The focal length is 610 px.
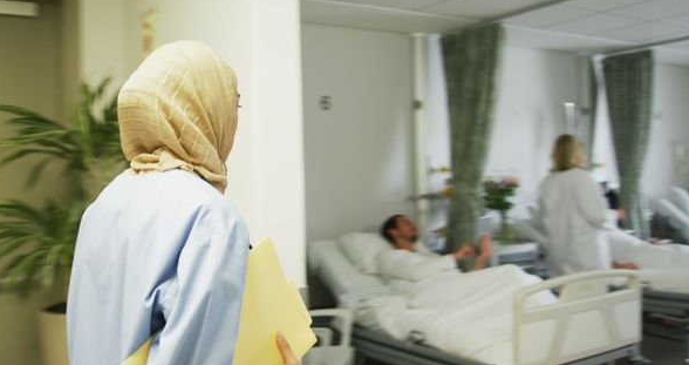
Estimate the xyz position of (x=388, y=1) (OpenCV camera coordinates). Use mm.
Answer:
(324, -1330, 4464)

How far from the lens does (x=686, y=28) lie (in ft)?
18.9

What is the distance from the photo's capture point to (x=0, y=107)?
3065 mm

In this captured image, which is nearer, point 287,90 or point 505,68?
point 287,90

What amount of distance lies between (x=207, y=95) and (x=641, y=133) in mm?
6130

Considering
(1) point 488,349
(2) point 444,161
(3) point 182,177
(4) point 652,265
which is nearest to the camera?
(3) point 182,177

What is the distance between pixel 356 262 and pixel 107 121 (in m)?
2.06

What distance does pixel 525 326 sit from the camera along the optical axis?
2.73m

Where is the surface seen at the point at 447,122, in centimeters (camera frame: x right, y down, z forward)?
(98, -57, 581)

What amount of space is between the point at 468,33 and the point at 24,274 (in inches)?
156

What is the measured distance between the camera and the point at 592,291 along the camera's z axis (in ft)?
10.2

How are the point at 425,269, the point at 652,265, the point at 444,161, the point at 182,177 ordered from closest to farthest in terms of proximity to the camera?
the point at 182,177, the point at 425,269, the point at 652,265, the point at 444,161

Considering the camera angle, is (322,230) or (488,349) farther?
(322,230)

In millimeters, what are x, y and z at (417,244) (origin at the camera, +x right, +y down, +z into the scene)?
(566, 480, 4685)

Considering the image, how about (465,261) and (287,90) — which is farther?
(465,261)

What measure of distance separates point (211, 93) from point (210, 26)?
1.47 m

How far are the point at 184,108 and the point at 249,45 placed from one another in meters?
1.17

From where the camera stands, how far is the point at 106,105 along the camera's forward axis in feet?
11.2

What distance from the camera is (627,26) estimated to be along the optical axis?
560cm

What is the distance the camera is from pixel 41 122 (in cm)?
311

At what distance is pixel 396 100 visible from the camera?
5.50 meters

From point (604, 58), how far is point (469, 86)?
249 centimetres

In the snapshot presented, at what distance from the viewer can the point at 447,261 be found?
13.1 feet
